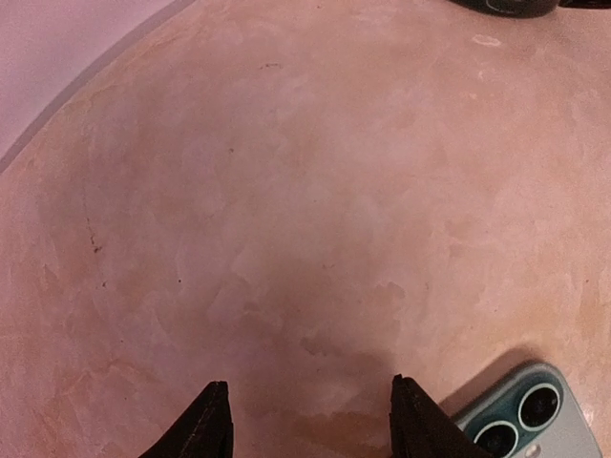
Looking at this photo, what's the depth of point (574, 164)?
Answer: 0.097 meters.
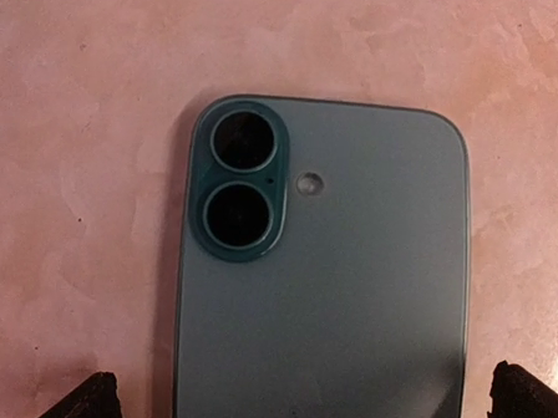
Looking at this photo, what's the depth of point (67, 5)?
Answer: 0.118 meters.
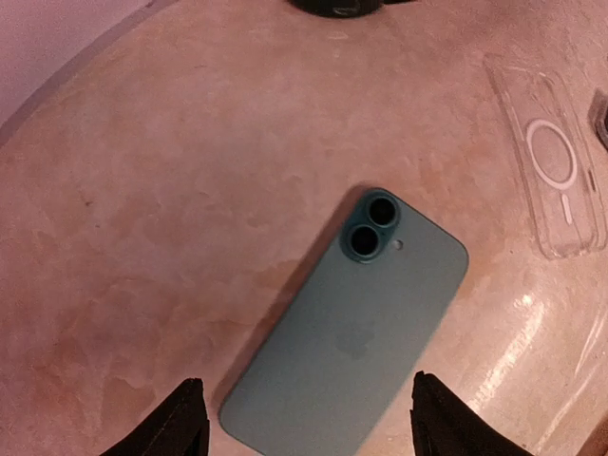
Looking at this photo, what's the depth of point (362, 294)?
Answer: 0.164 meters.
